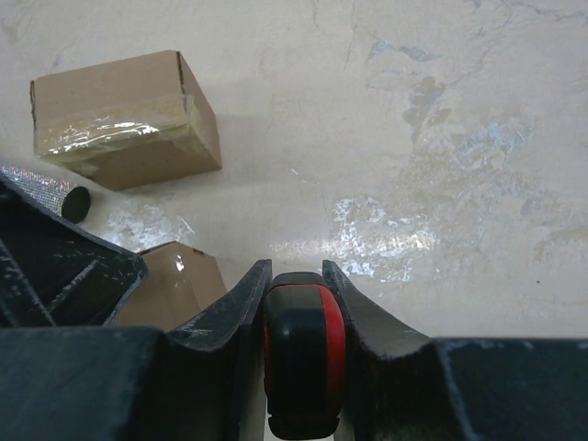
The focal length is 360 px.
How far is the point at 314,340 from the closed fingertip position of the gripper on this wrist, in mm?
69

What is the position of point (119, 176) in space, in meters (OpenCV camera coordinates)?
(-0.161, -0.044, 0.319)

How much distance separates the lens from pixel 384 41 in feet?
1.229

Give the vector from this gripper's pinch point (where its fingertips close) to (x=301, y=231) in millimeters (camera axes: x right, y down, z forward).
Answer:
(2, -12, 189)

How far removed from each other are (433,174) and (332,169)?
97 mm

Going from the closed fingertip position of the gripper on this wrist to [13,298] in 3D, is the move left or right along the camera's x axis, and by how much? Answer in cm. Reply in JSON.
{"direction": "left", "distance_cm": 8.6}

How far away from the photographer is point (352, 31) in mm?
378

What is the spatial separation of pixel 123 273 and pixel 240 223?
6.78 inches

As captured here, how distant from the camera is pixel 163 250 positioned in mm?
235

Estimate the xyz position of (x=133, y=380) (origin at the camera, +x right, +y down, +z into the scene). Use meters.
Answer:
(-0.016, 0.015, 0.035)

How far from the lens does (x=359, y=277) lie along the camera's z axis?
0.329m

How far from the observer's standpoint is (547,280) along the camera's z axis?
1.063ft

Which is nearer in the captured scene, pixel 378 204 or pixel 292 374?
pixel 292 374

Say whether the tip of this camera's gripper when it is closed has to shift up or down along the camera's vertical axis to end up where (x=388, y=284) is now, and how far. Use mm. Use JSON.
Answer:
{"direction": "down", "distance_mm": 35}

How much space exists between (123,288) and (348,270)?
20.5cm

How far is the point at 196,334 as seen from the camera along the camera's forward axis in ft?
0.243

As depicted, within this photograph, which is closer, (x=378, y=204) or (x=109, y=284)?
(x=109, y=284)

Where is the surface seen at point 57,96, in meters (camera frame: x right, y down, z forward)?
(-0.177, -0.094, 0.259)

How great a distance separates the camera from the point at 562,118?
0.353 metres

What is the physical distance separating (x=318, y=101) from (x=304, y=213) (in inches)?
4.59

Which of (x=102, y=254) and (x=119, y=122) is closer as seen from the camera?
(x=102, y=254)

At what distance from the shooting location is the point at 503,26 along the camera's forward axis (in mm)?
374

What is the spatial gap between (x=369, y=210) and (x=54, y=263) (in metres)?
0.259

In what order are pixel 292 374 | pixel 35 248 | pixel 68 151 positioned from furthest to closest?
pixel 68 151
pixel 35 248
pixel 292 374

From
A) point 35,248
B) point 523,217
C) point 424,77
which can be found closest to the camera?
point 35,248

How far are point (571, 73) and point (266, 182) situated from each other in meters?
0.328

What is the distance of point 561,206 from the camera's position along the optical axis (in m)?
0.336
